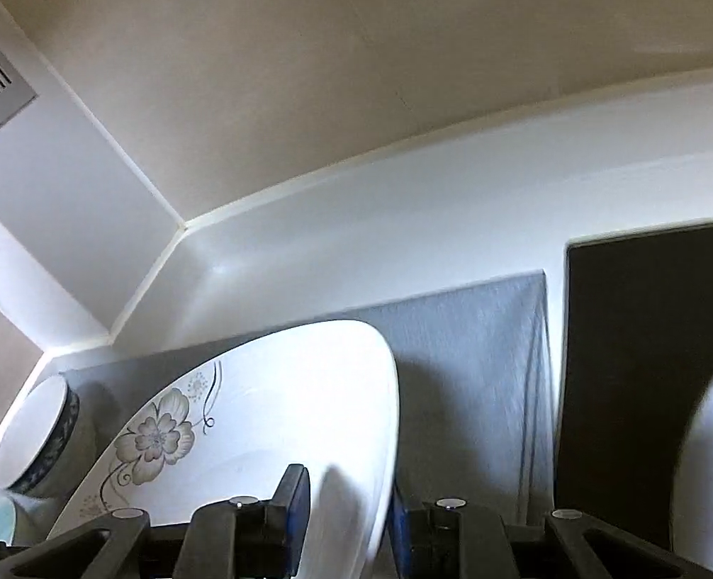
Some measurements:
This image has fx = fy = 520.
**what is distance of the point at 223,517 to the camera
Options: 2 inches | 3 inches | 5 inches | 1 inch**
3 inches

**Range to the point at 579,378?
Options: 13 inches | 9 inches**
9 inches

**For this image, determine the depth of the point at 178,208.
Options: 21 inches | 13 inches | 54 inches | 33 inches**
21 inches

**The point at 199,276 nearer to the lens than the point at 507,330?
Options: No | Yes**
No

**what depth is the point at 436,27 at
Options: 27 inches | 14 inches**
14 inches

